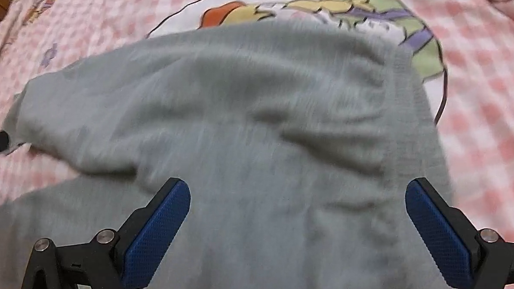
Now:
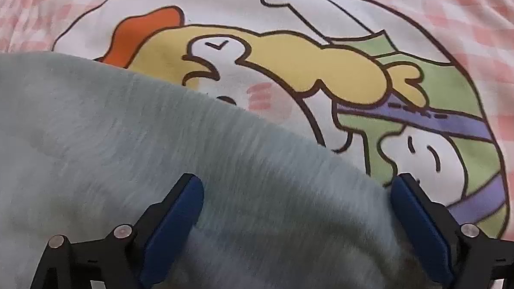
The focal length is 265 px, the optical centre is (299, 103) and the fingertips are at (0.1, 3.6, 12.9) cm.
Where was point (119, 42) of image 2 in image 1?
[208, 19]
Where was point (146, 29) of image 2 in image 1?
[225, 11]
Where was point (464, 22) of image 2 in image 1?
out of view
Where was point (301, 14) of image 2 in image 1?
out of view
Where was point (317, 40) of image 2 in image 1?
out of view
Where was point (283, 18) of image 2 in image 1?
out of view
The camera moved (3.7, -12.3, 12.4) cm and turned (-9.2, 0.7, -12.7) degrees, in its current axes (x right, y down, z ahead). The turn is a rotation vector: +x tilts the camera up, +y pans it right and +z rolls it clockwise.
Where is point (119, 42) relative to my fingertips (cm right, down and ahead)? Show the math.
Match in image 1: (208, 19)
Lens distortion: too large to triangulate
Depth ~ 14.1 cm
Right of the camera ~ -11.8 cm
Down from the camera ~ -4.0 cm
From the fingertips = (right, down, depth) - fingertips = (-11.8, -4.0, 14.1) - (0.1, 3.6, 12.9) = (-11.9, -7.6, 1.2) cm
Between the fingers? no
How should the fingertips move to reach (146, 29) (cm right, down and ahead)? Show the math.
Match in image 1: (225, 11)
Lens distortion: too large to triangulate
Depth ~ 14.2 cm
Right of the camera ~ -9.7 cm
Down from the camera ~ -4.7 cm
From the fingertips = (right, down, depth) - fingertips = (-9.7, -4.7, 14.2) - (0.1, 3.6, 12.9) = (-9.8, -8.3, 1.3) cm
Between the fingers? no
